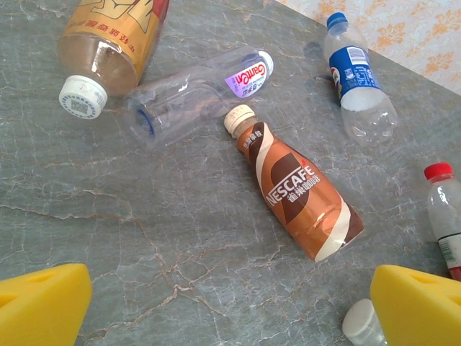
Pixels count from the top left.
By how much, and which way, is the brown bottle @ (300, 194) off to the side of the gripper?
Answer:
Right: 0.060 m.
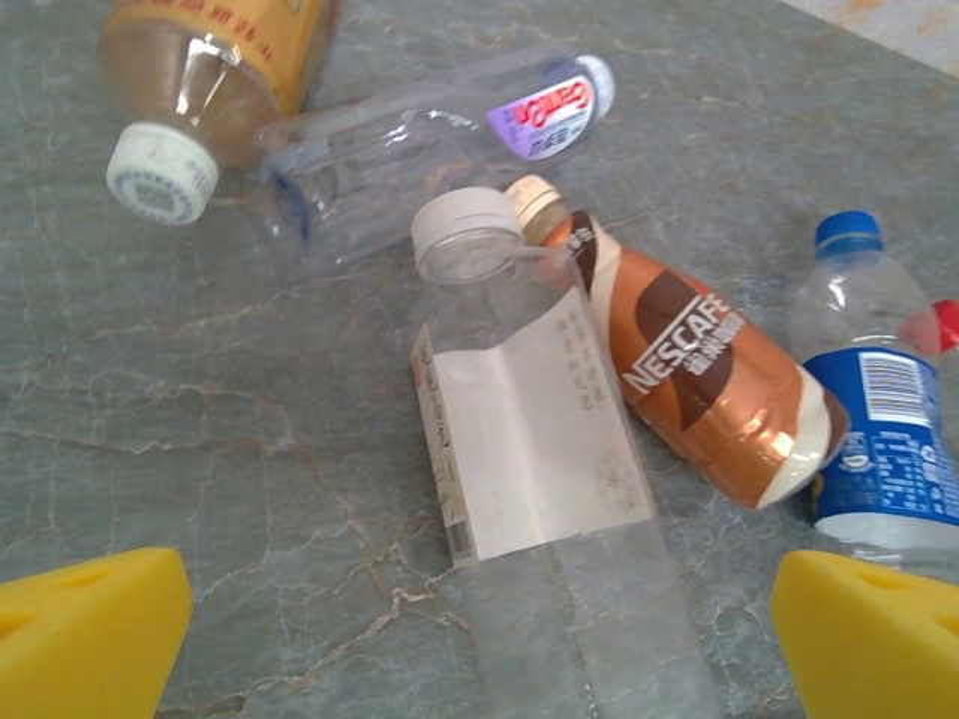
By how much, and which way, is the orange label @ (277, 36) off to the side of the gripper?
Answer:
Left: 0.071 m.
